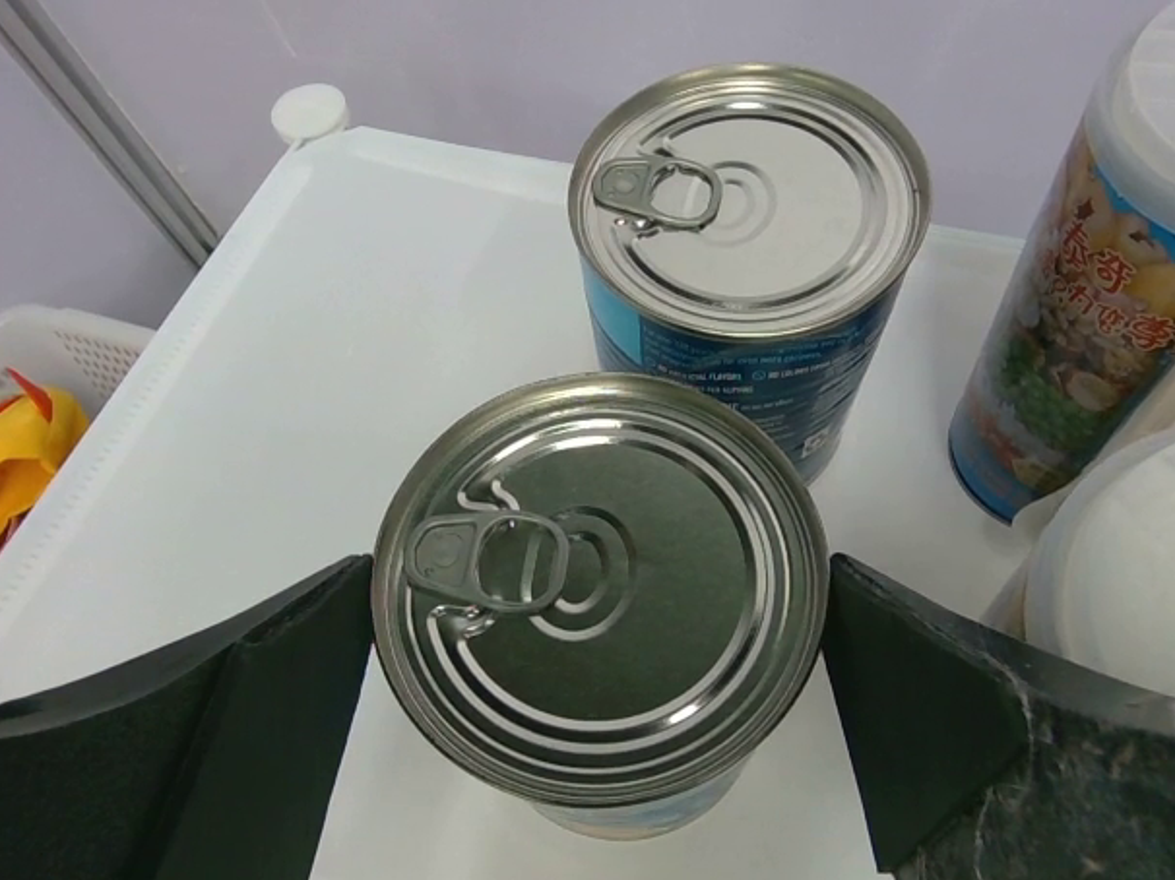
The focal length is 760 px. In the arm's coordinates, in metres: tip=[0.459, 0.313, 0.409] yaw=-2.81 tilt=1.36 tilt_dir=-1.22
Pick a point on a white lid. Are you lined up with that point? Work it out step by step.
White lid: at (1150, 107)
Spot straight below the gripper: (596, 568)
Error right in the image ≈ 0.109 m
Error up in the image ≈ 0.073 m
Image right, in the arm's axes = (cos(yaw), sin(yaw)) = (cos(-2.81), sin(-2.81)) = (-0.946, -0.326)
Image up, in the arm's axes = (-sin(yaw), cos(yaw)) = (0.326, -0.946)
Move = error right × image right + error up × image up = 0.109 × (-0.946, -0.326) + 0.073 × (0.326, -0.946) = (-0.079, -0.105) m
Target = tip + move = (0.459, 0.313) + (-0.079, -0.105) = (0.380, 0.208) m
Distance to move = √((-0.079)² + (-0.105)²) = 0.131 m
Lined up (within 0.02 m)? 0.131 ≥ 0.02, so no
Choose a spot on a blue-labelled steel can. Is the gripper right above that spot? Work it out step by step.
Blue-labelled steel can: at (751, 198)
Spot straight below the gripper: (596, 568)
Error right in the image ≈ 0.039 m
Error up in the image ≈ 0.094 m
Image right, in the arm's axes = (cos(yaw), sin(yaw)) = (cos(-2.81), sin(-2.81)) = (-0.946, -0.326)
Image up, in the arm's axes = (-sin(yaw), cos(yaw)) = (0.326, -0.946)
Move = error right × image right + error up × image up = 0.039 × (-0.946, -0.326) + 0.094 × (0.326, -0.946) = (-0.006, -0.102) m
Target = tip + move = (0.459, 0.313) + (-0.006, -0.102) = (0.453, 0.211) m
Distance to move = √((-0.006)² + (-0.102)²) = 0.102 m
Lined up (within 0.02 m)? 0.102 ≥ 0.02, so no
